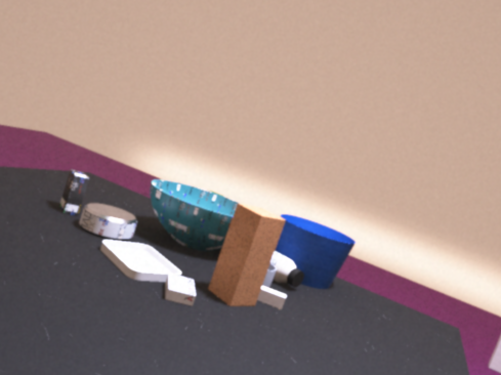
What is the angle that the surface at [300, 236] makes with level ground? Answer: 81°
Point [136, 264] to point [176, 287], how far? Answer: 10 centimeters
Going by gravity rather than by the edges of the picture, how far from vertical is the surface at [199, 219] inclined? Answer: 20°
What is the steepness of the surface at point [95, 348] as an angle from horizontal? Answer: 0°
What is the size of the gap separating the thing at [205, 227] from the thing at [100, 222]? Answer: 4 centimeters
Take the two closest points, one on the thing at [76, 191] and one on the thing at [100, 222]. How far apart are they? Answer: 3 centimeters
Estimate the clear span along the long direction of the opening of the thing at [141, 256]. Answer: 11 centimeters
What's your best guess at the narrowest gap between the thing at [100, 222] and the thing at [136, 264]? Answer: 3 centimeters
